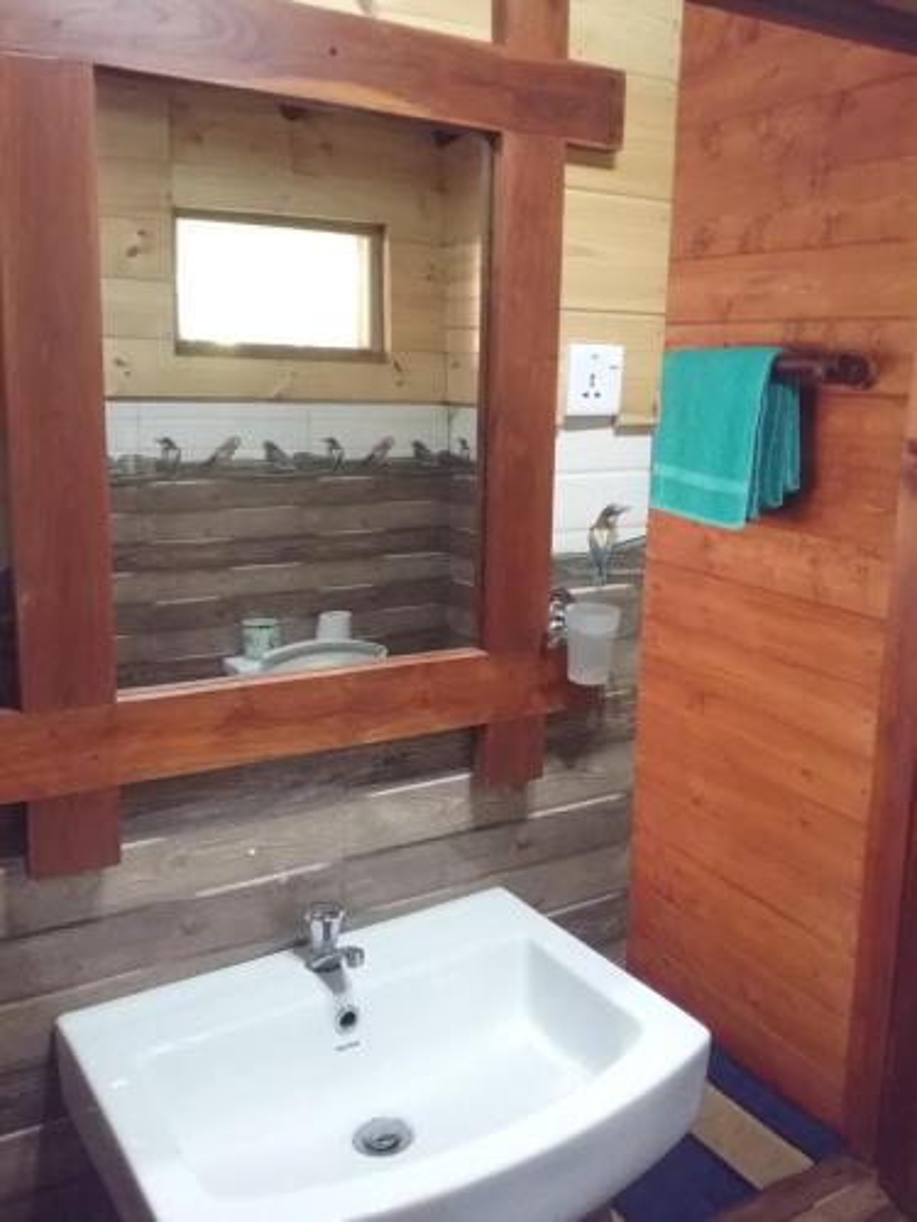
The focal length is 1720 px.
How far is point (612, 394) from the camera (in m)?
1.817
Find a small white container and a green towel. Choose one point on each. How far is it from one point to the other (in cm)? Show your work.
Small white container: at (590, 641), depth ~ 180.8 cm
Green towel: at (725, 436), depth ~ 223.7 cm
Gap in the image plane ~ 33.3 cm
Depth gap = 223.7 - 180.8 = 42.9 cm
Distance = sqrt(gap in the image plane**2 + depth gap**2) = sqrt(33.3**2 + 42.9**2) = 54.3 cm
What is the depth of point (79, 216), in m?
1.520
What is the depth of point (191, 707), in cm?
163.7
